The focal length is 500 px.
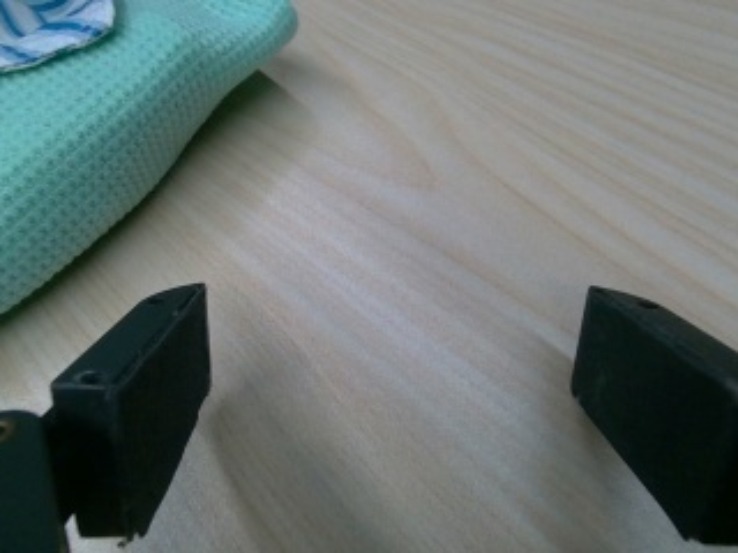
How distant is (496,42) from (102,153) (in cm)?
12.4

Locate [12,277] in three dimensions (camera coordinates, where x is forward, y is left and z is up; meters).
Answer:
(0.108, 0.080, 0.000)

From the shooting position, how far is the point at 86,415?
0.188 ft

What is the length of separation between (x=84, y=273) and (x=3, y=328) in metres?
0.022

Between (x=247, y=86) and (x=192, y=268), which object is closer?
(x=192, y=268)

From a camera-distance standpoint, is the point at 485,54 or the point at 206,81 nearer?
the point at 206,81

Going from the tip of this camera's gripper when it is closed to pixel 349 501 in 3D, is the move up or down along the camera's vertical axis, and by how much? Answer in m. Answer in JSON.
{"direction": "down", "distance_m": 0.036}

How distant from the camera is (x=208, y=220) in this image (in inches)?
5.08

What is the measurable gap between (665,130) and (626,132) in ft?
0.035

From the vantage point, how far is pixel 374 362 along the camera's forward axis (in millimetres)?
109

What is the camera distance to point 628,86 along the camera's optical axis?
0.152 meters

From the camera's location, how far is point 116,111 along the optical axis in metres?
0.115

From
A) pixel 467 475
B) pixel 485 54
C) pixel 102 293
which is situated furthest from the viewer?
pixel 485 54

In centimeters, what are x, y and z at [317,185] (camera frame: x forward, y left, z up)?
(13.5, 1.4, 2.4)

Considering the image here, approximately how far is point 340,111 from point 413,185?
35mm

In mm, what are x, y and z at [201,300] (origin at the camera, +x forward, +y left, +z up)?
(85, 29, -4)

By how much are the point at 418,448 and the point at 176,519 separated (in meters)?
0.048

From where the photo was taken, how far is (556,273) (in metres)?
0.120

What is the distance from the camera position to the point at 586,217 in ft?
0.421

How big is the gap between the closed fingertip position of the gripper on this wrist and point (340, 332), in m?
0.011

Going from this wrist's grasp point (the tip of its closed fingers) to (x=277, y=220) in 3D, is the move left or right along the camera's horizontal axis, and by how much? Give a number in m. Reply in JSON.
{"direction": "left", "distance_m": 0.026}

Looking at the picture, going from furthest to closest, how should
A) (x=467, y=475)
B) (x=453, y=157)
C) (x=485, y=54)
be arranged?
(x=485, y=54)
(x=453, y=157)
(x=467, y=475)

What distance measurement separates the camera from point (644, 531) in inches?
3.62

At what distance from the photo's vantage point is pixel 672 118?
0.477ft

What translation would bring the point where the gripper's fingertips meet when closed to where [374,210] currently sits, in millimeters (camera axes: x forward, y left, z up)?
(17, 2, 23)

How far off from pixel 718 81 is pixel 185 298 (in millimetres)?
162

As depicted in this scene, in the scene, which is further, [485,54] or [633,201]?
[485,54]
